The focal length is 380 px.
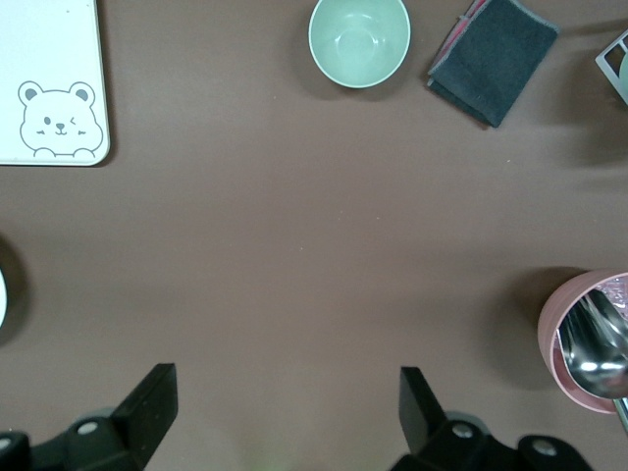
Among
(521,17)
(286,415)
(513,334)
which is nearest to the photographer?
(521,17)

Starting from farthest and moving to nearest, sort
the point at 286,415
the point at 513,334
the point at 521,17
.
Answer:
the point at 286,415
the point at 513,334
the point at 521,17

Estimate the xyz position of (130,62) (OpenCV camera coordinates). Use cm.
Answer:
(-24.8, -23.3, 50.2)

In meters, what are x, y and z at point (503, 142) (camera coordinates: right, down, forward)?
(0.253, -0.128, 0.510)

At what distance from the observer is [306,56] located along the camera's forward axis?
1.625 ft

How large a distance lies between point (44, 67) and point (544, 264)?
0.743m

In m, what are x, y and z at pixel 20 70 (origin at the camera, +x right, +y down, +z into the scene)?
(-0.398, -0.224, 0.506)

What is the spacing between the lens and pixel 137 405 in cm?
11.8

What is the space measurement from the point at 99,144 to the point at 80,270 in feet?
0.623

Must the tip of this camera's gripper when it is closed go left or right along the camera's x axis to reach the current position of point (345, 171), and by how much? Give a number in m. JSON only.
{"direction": "right", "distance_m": 0.051}

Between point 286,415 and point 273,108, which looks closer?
point 273,108

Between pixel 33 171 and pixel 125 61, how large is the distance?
0.678 feet

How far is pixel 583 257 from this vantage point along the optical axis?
0.539m

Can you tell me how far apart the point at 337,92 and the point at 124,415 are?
0.469 m

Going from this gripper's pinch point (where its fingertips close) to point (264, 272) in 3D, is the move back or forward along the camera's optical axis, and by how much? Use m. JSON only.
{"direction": "forward", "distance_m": 0.393}

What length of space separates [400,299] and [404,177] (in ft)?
0.586

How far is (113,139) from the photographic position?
0.524 meters

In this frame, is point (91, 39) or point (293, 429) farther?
point (293, 429)

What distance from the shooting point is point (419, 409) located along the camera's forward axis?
0.118 meters

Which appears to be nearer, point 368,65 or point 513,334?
point 368,65

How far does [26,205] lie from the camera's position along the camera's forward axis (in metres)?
0.547

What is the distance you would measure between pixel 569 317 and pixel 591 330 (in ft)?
0.102

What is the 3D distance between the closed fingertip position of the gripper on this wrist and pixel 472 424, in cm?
8.0

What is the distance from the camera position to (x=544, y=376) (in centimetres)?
57.6

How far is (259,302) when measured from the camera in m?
0.566

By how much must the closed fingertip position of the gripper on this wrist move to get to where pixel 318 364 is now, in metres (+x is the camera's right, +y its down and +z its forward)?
(0.014, 0.137, 0.420)

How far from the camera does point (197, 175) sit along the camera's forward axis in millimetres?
531
